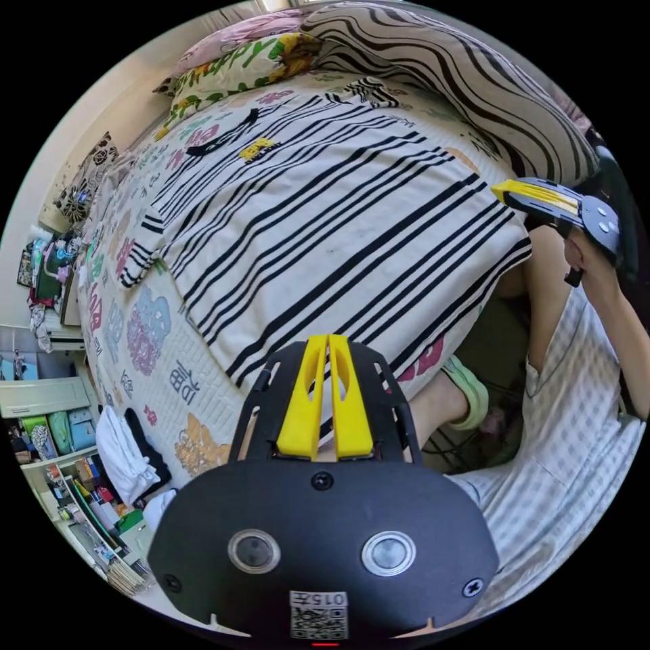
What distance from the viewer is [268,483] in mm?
45

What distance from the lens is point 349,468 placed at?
0.162ft

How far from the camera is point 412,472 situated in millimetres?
47

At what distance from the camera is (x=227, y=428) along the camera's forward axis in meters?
0.376

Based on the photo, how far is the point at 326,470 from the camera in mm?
49

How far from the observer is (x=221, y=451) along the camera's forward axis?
1.261ft
